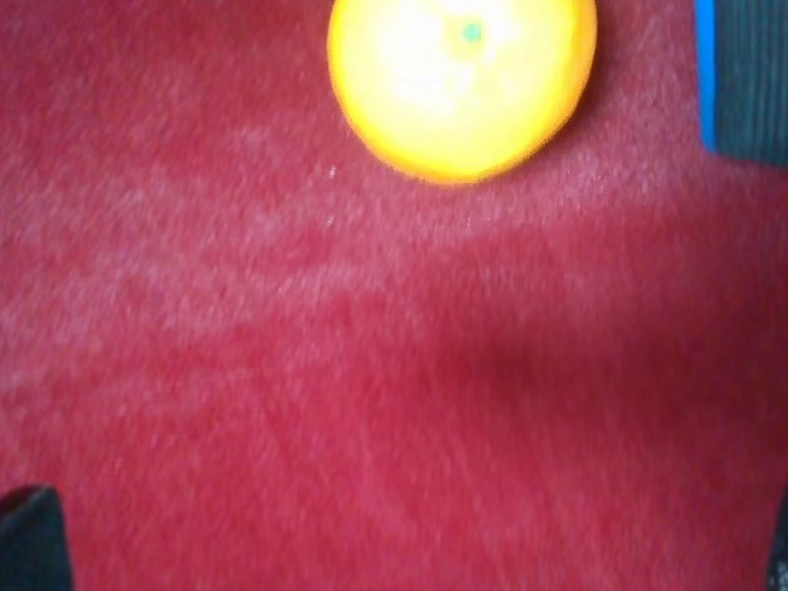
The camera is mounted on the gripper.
From the end effector fingertips to the orange it is 13 centimeters.
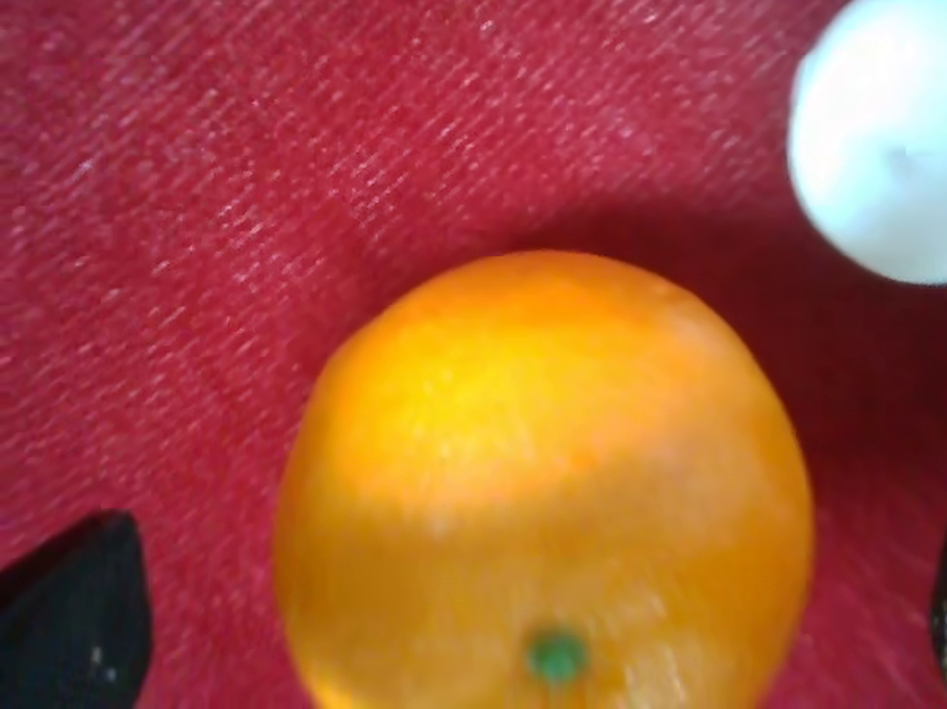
From the end effector fingertips to the orange it is 2 centimeters.
